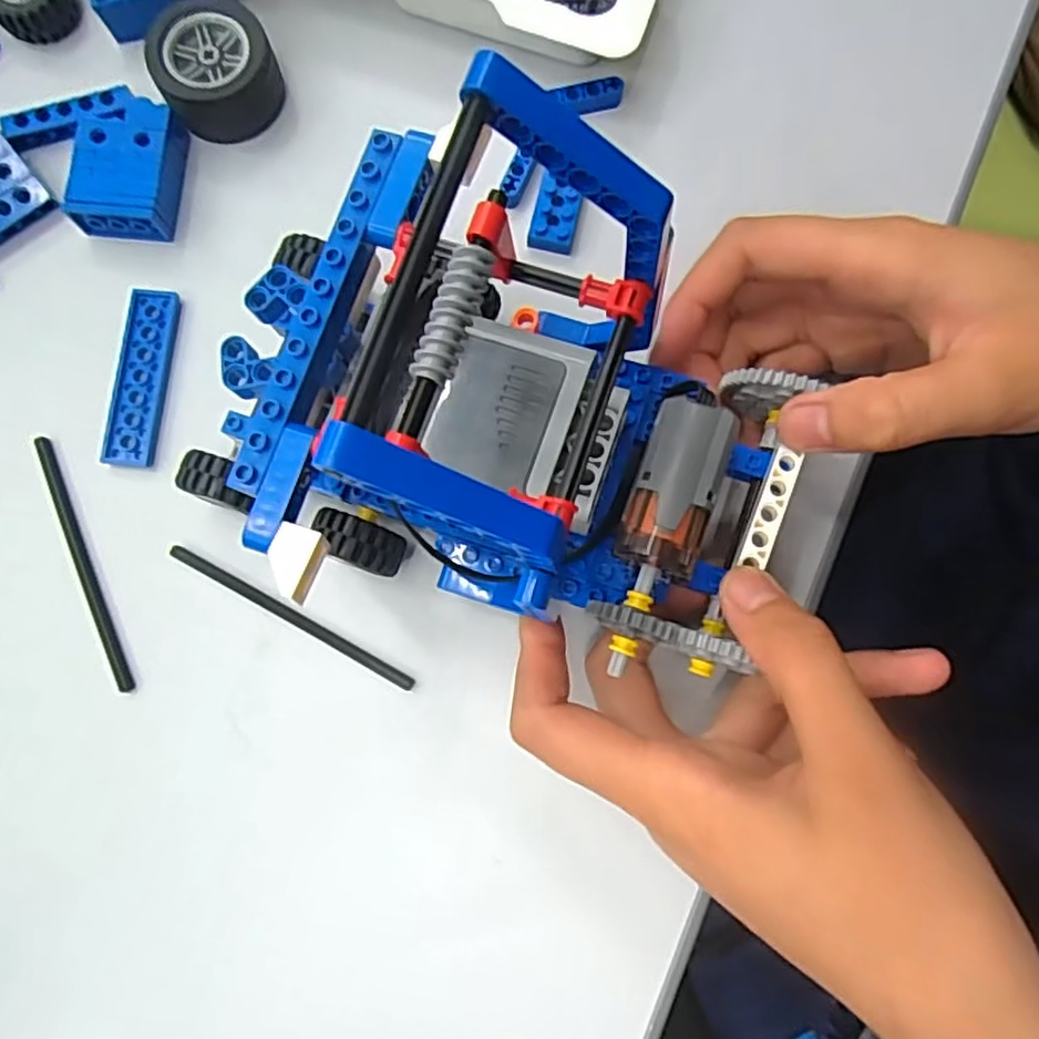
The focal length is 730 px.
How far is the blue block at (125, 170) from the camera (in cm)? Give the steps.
Edges: (132, 97), (132, 240)
Physical span ≈ 5.2 cm
Apparent span = 240 - 97 = 143 px
Distance from the camera = focal length × physical span / apparent span = 730 × 5.2 / 143 = 26.5 cm
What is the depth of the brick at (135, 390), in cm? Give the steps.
Edges: (159, 291), (126, 468)
Physical span ≈ 6.3 cm
Apparent span = √((159 - 126)² + (468 - 291)²) = 180 px
Distance from the camera = focal length × physical span / apparent span = 730 × 6.3 / 180 = 25.6 cm
